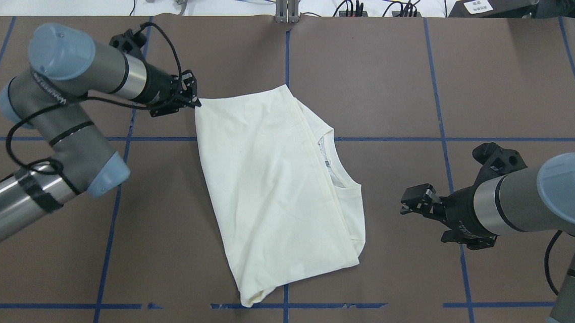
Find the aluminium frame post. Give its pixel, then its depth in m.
(286, 11), 0.995 m
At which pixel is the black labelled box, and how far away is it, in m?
(464, 8), 1.114 m
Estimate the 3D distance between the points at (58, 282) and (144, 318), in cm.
20.7
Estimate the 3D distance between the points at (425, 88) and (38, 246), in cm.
102.5
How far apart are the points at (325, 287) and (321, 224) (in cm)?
14.1
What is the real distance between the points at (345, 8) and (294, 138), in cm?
55.7
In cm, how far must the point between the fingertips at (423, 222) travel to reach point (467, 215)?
16.3
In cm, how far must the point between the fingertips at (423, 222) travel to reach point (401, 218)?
18.7
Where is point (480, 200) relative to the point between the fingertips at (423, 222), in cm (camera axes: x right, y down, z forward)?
0.5, -5.1, -18.8
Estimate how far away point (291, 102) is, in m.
0.921
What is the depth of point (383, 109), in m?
0.935
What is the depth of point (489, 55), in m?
0.999
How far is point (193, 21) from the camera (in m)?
1.032
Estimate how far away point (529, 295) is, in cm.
76.9
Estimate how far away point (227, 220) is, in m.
0.792
